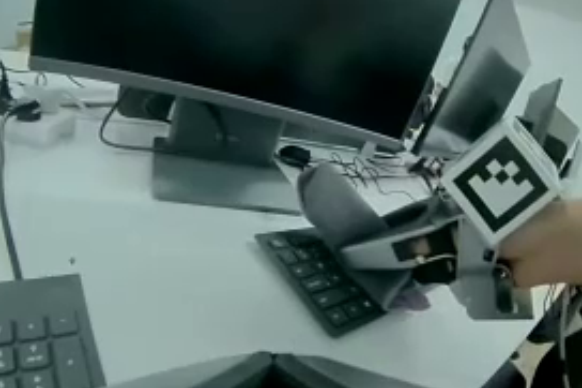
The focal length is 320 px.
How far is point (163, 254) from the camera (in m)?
0.292
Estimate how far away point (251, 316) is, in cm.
26.1
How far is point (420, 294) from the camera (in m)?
0.325
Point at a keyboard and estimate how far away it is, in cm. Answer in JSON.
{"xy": [307, 260], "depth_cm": 31.8}
